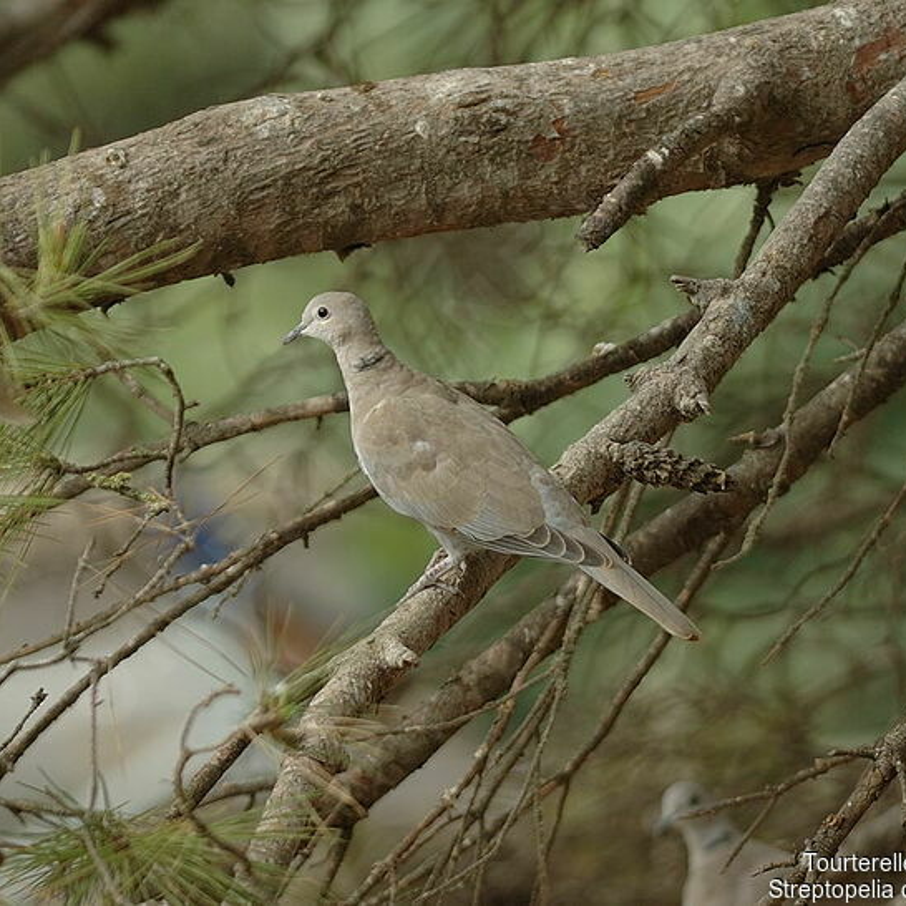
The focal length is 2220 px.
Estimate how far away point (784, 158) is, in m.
1.45
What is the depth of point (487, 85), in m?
1.42
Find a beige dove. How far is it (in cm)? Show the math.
Pixel: (463, 465)
Opposite edges: (297, 326), (696, 638)
Size in pixels = sqrt((696 - 297)^2 + (638 - 326)^2) = 507 px
Actual size ≈ 29.0 cm
Distance from the camera = focal length * actual size / size in pixels = 2220 * 29.0 / 507 = 127.0 cm
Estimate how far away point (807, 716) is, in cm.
177.4
